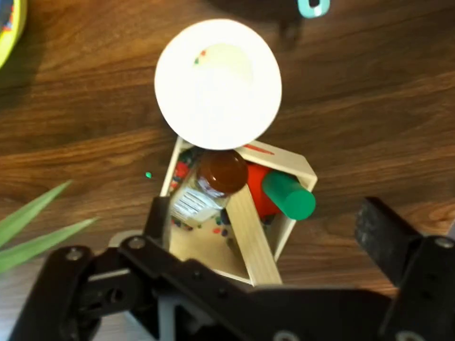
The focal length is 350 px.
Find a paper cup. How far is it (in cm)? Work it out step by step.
Location: (217, 71)
Edge pixels: (196, 23), (240, 146)
Size in the image = √((240 - 196)² + (146 - 23)²) = 131 px
True size ≈ 8.9 cm
Depth = focal length · true size / size in the image = 350 · 8.9 / 131 = 23.8 cm
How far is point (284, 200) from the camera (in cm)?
29.2
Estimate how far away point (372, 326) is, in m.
0.08
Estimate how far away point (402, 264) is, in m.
0.12
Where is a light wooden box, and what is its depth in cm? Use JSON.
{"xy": [196, 244], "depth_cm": 37.8}
